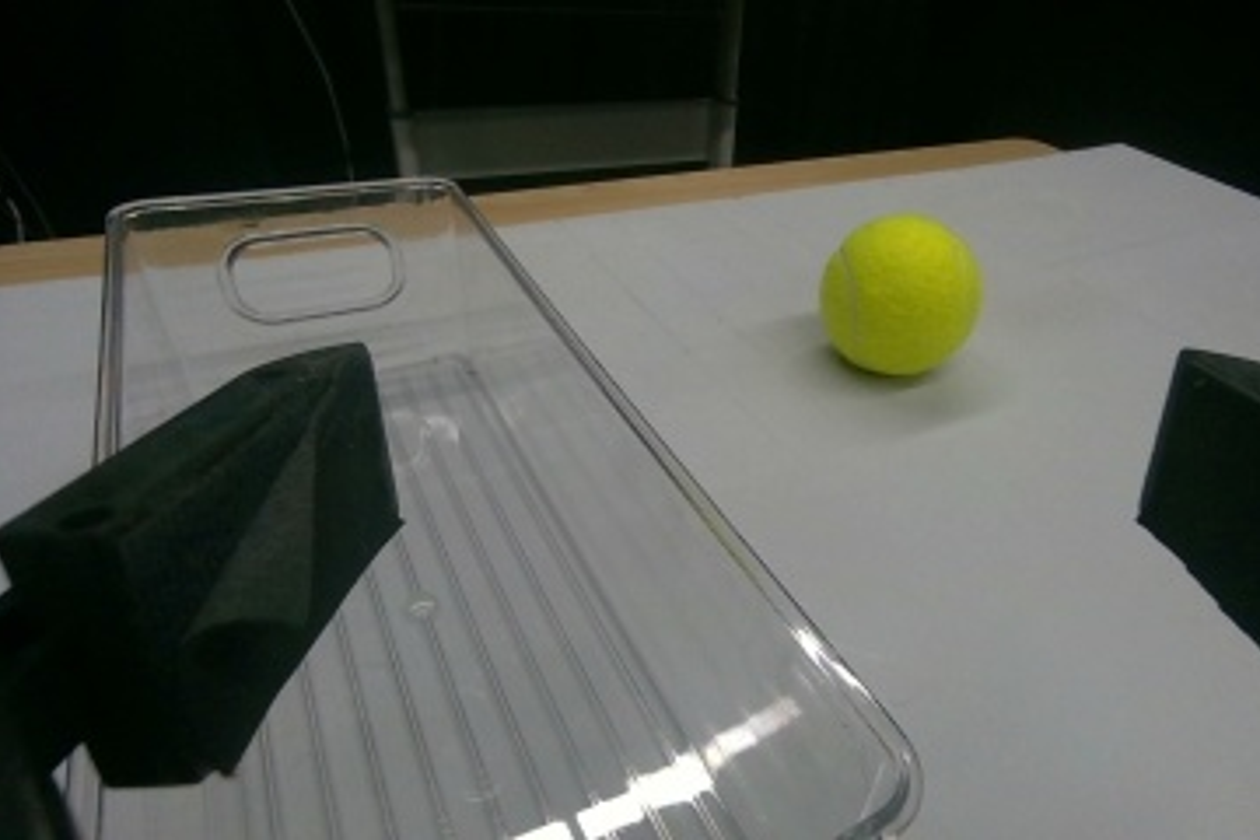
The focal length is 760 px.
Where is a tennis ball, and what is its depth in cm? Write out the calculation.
Location: (904, 278)
Opposite edges: (820, 294), (981, 294)
Apparent size = 981 - 820 = 161 px
Actual size: about 6.5 cm
Distance = focal length * actual size / apparent size = 760 * 6.5 / 161 = 30.7 cm
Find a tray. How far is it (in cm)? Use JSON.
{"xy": [568, 680], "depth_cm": 19.8}
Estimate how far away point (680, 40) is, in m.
1.61
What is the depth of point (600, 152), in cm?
166.8
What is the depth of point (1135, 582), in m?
0.25
